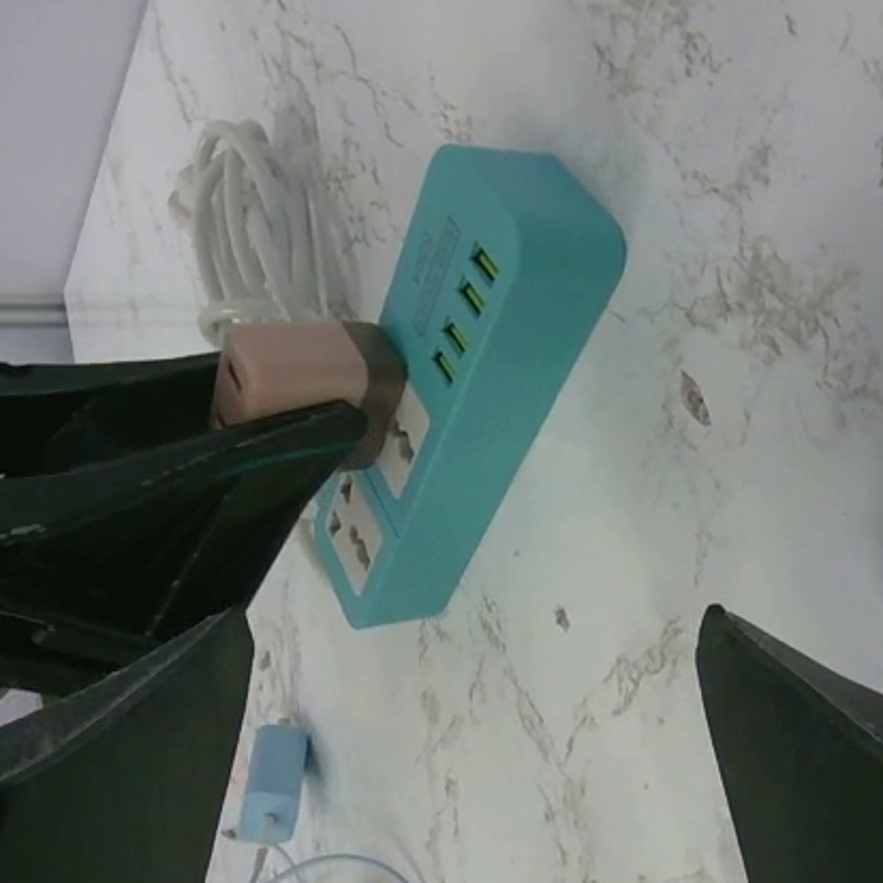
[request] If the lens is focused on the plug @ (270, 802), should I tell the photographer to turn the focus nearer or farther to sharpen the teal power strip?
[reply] nearer
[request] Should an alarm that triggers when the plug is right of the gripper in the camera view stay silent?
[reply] yes
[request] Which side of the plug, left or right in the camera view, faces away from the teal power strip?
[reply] left
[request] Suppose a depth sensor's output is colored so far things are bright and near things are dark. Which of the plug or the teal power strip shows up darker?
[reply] the teal power strip
